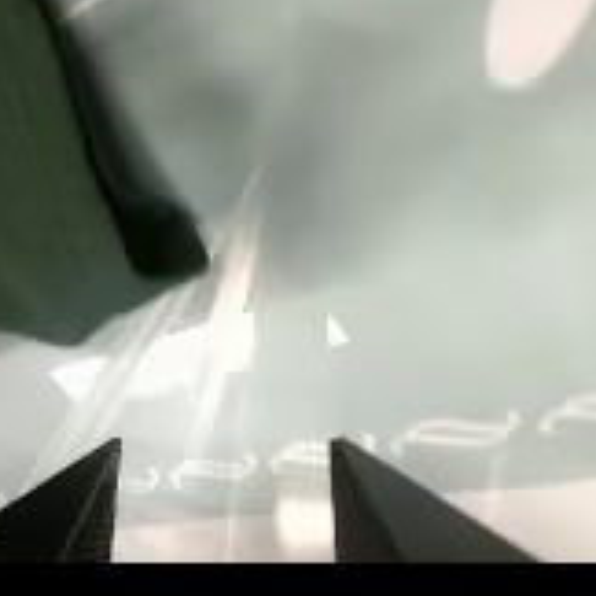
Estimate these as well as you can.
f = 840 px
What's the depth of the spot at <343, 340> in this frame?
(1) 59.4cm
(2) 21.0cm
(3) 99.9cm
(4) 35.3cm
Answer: 2
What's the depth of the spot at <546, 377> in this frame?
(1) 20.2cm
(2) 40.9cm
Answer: 1
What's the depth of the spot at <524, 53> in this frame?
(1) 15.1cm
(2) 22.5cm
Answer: 1
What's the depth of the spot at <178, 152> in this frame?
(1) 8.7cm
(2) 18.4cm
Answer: 2
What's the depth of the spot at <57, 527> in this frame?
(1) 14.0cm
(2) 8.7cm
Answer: 1
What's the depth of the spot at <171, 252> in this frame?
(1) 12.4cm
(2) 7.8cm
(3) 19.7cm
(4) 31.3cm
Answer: 3
